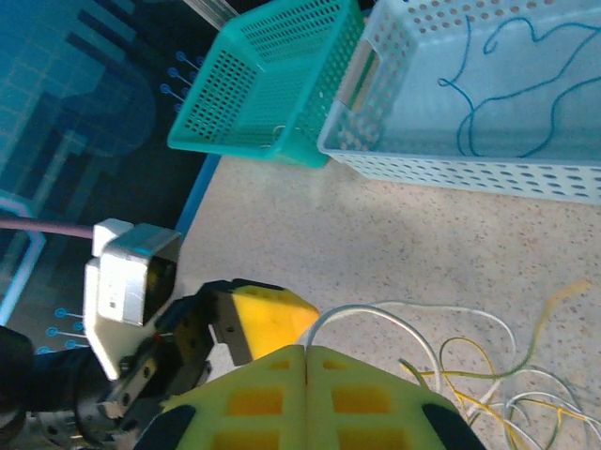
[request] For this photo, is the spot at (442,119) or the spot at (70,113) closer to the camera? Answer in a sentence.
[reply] The closer one is the spot at (442,119).
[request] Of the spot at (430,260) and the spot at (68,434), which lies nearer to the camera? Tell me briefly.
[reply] Should be the spot at (68,434).
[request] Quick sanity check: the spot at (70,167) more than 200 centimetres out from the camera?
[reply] No
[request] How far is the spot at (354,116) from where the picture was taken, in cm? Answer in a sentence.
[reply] I'd say 41.8 centimetres.
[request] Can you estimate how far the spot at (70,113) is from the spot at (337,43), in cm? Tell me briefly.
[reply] Best guess: 47.8 centimetres.
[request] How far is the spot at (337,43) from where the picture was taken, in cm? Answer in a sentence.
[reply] It's roughly 42.7 centimetres from the lens.
